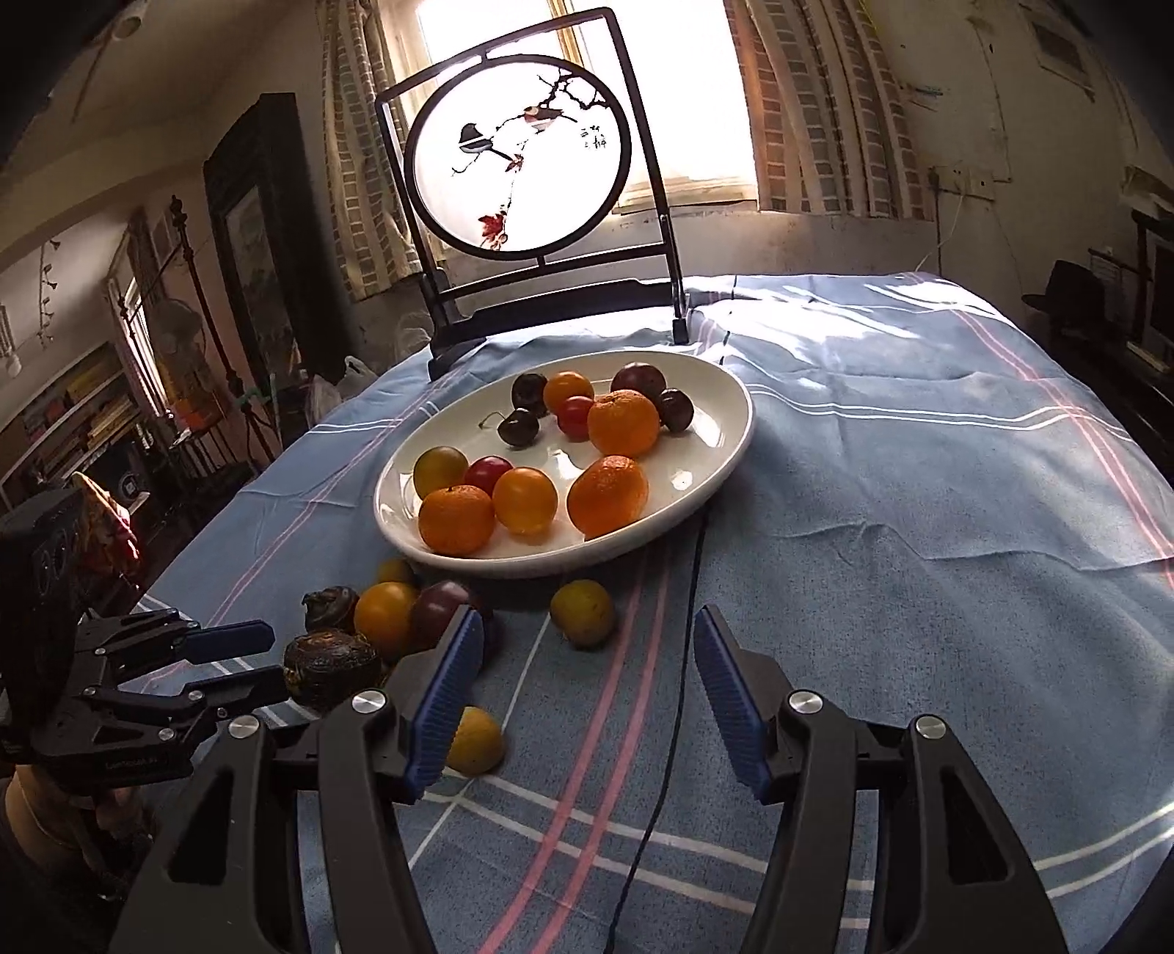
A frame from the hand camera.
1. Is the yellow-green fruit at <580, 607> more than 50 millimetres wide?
No
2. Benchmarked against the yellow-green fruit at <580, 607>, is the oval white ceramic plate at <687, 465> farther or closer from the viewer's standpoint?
Farther
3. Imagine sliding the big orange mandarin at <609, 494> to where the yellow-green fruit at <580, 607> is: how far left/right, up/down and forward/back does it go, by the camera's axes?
Left: 13 millimetres, down: 47 millimetres and back: 32 millimetres
